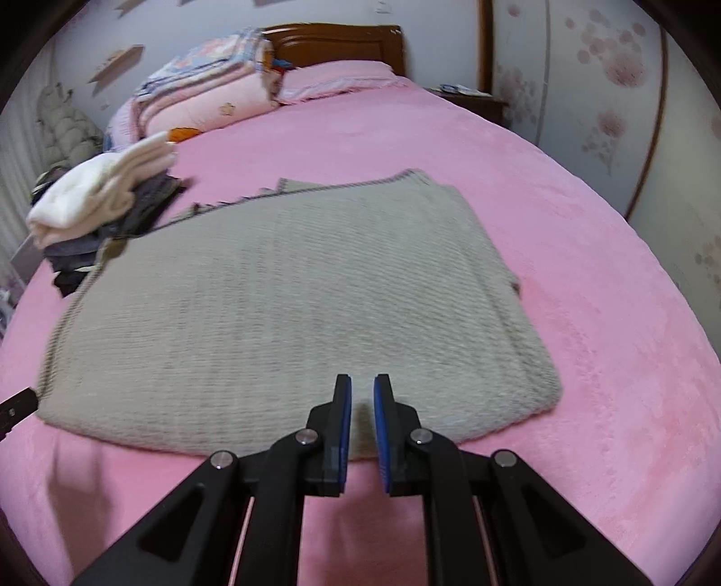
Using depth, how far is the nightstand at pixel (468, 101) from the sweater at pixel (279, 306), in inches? 61.7 inches
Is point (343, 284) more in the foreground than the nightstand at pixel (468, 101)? yep
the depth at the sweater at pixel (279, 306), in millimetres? 199 millimetres
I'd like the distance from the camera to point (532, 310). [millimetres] 187 millimetres
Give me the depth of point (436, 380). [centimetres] 15.3 centimetres
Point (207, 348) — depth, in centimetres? 18.1 centimetres
